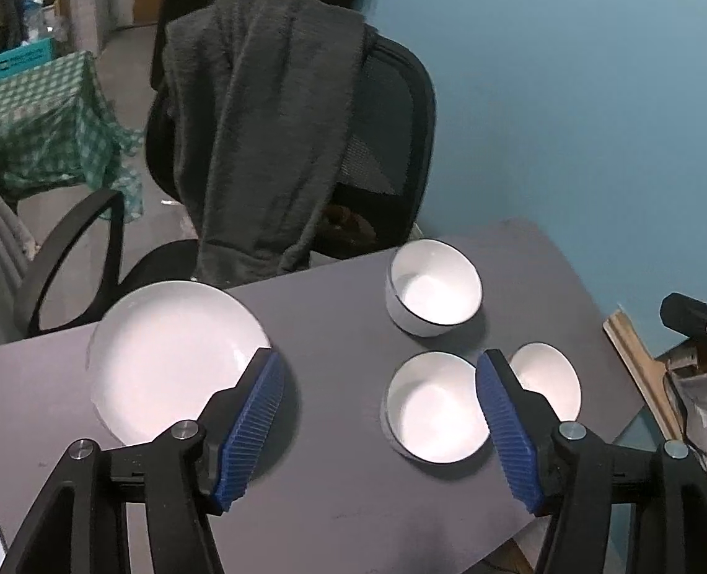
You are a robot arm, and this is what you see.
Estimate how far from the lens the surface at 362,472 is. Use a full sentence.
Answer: The distance between the lens and the surface at 362,472 is 32.2 cm.
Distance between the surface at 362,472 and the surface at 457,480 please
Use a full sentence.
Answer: The Euclidean distance from the surface at 362,472 to the surface at 457,480 measures 9.7 cm.
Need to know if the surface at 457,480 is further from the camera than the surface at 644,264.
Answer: no
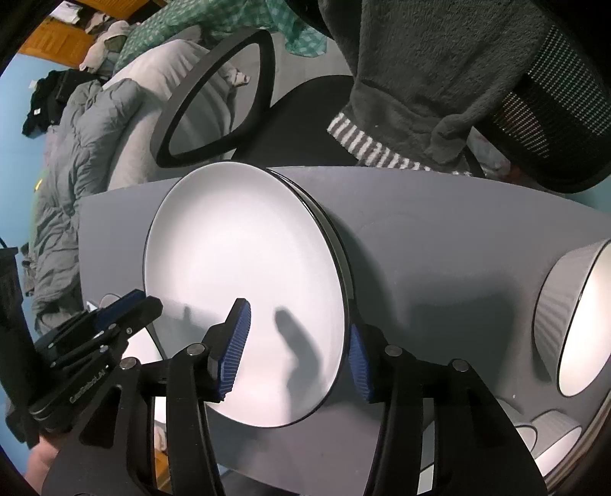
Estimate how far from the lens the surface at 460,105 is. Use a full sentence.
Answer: The distance between the lens and the surface at 460,105 is 19.6 cm.
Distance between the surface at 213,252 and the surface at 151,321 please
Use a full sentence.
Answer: The Euclidean distance from the surface at 213,252 to the surface at 151,321 measures 7.1 cm.
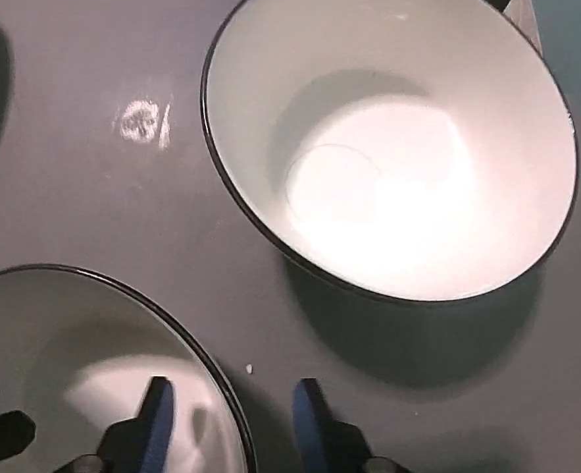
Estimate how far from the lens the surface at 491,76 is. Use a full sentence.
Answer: The distance between the lens and the surface at 491,76 is 10.8 cm.
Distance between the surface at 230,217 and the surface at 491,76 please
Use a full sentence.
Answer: The Euclidean distance from the surface at 230,217 to the surface at 491,76 measures 10.2 cm.
